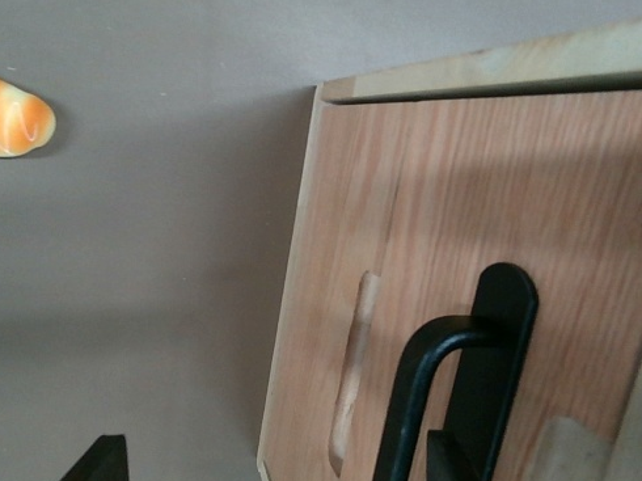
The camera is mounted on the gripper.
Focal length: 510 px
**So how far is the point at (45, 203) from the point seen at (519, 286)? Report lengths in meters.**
0.32

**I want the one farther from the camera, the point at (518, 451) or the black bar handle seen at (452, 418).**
black bar handle seen at (452, 418)

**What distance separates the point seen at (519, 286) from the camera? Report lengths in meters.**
0.17

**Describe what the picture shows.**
A wooden cabinet-like piece with a black handle and a slot in its face stands on a plain grey surface, with a small orange and cream object at the left edge.

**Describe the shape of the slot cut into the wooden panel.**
Long and narrow with rounded ends

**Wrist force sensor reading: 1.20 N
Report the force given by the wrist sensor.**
The wrist sensor reads 1.20 N.

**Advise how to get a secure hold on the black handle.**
Close the gripper around the raised bar, keeping the fingers clear of the backing plate.

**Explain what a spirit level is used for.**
A spirit level is used to check whether a surface is truly horizontal or vertical.

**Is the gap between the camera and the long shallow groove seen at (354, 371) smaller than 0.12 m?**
No.

